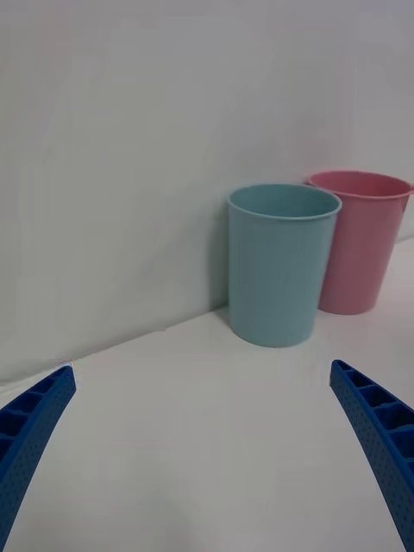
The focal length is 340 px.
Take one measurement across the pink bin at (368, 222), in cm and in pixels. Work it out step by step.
True size ≈ 25.8 cm
Opposite edges: (359, 171), (370, 308)
Size in pixels = √((370 - 359)² + (308 - 171)²) = 137 px
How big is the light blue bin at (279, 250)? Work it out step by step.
True size ≈ 26.4 cm
Opposite edges: (285, 185), (285, 346)
Size in pixels = 346 - 185 = 161 px
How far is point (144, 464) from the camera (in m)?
0.382
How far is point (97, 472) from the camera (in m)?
0.376
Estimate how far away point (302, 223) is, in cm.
43.7
